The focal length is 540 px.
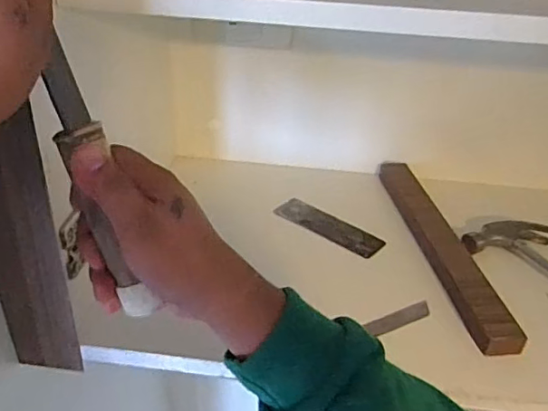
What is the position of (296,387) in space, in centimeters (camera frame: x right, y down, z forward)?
(1.4, 11.4, 33.4)

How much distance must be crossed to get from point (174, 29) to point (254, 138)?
19.1 centimetres

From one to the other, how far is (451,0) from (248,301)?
30.3 centimetres

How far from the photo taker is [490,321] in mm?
487

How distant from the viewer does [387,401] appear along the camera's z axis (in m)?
0.340

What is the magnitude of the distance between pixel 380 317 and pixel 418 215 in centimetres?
14.7

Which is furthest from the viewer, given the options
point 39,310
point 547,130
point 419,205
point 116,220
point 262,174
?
point 547,130

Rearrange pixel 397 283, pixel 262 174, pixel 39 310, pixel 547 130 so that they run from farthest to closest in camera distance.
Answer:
pixel 547 130 → pixel 262 174 → pixel 397 283 → pixel 39 310

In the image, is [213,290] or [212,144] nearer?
[213,290]

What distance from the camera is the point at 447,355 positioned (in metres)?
0.469

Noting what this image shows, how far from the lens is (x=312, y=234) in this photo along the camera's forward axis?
0.601 metres

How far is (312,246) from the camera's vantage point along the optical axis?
0.592m

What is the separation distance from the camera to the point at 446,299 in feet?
1.721

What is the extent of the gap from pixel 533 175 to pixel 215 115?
546 millimetres

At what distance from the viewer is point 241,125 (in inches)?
29.26

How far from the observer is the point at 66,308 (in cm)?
43.7

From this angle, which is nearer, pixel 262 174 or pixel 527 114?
pixel 262 174

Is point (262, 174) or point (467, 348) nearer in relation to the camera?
point (467, 348)

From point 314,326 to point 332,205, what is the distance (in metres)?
0.329

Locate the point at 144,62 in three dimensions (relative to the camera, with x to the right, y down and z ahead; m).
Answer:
(-0.158, -0.175, 0.649)

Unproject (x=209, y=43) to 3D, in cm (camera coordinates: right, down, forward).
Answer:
(-7.9, -20.1, 65.8)

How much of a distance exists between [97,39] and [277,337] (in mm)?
426

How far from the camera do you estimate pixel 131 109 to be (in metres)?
0.674
